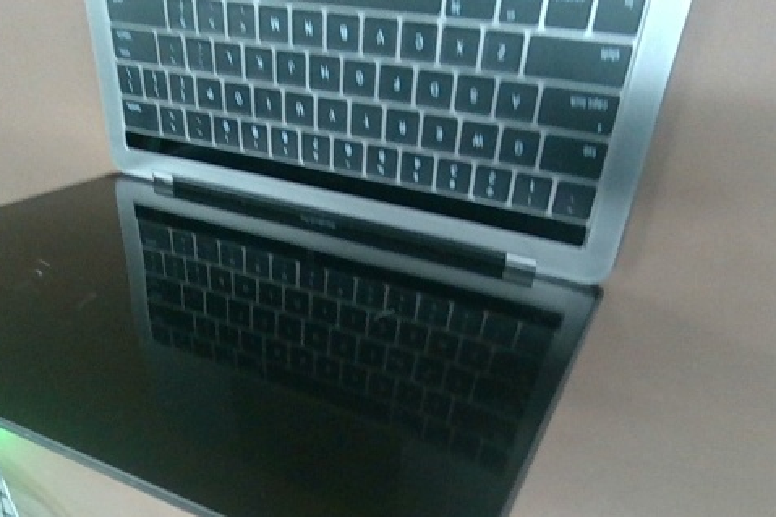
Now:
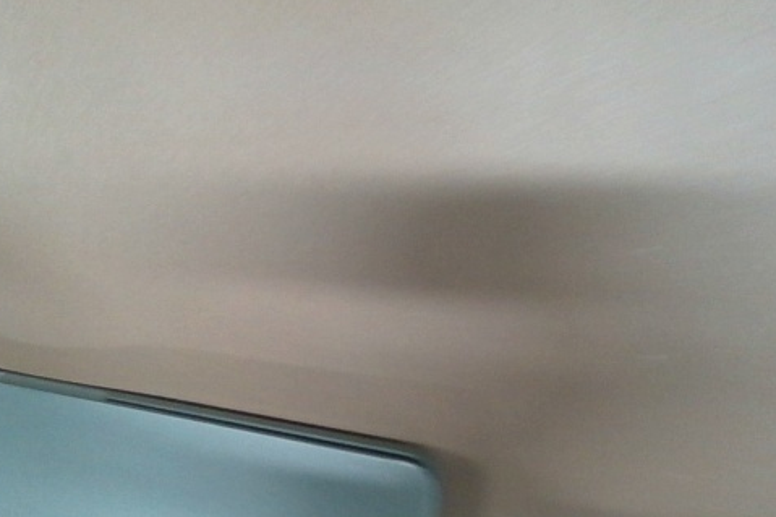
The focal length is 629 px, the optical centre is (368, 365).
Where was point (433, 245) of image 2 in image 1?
out of view
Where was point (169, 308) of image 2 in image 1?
out of view
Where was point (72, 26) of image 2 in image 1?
out of view
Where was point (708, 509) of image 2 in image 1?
out of view
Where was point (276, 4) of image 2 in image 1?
out of view
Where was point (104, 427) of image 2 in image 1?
out of view
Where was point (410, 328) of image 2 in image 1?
out of view
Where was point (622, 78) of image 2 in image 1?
out of view
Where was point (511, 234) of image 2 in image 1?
out of view
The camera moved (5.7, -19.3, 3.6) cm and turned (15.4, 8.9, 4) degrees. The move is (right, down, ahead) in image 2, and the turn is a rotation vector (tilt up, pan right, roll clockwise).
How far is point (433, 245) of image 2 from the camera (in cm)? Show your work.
In image 1: out of view, so can't triangulate
Estimated depth ≈ 18.9 cm
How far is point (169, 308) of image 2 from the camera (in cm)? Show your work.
In image 1: out of view, so can't triangulate
Estimated depth ≈ 22.2 cm
